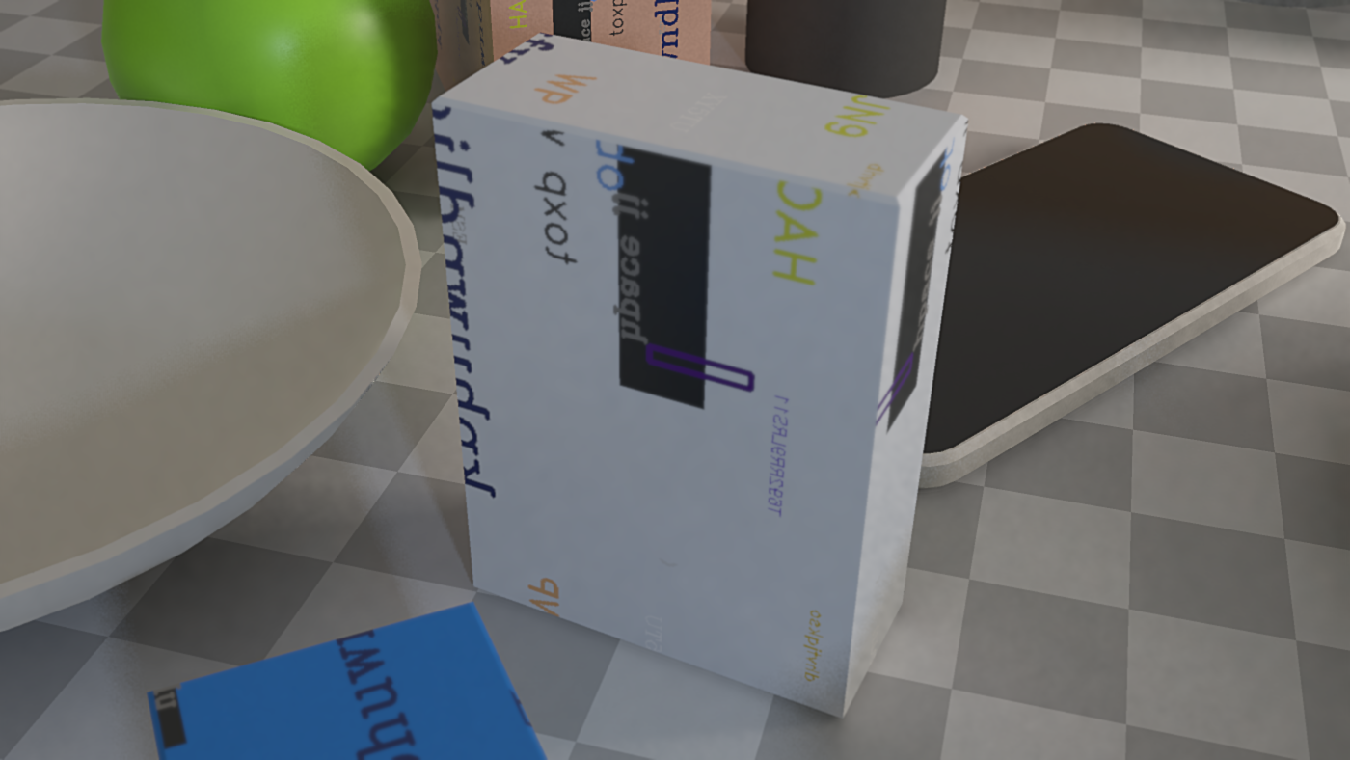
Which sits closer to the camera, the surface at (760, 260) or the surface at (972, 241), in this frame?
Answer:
the surface at (760, 260)
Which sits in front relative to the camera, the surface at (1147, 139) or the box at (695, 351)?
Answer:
the box at (695, 351)
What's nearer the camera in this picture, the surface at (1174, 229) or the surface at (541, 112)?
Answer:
the surface at (541, 112)
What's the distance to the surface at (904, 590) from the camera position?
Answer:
250mm
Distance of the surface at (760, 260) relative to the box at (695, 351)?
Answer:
19mm
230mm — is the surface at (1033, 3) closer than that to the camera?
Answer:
no
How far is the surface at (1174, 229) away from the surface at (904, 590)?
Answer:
142mm
